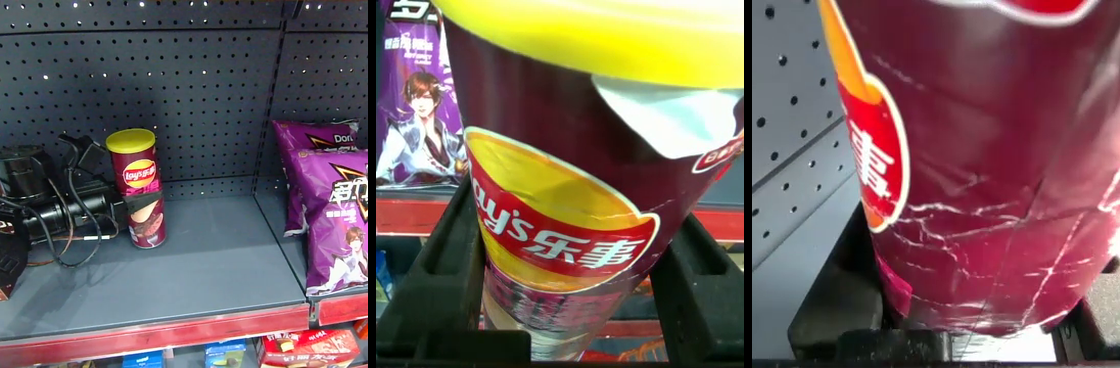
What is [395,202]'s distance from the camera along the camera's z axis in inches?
12.82

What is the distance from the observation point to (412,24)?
0.277m

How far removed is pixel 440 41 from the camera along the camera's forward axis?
0.283 metres

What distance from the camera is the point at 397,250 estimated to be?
2.032ft

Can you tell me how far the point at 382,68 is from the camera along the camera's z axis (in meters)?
0.289

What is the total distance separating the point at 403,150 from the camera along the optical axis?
0.990 ft

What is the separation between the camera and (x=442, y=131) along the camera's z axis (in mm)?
299

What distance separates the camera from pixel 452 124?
300mm

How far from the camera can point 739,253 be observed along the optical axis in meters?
0.748
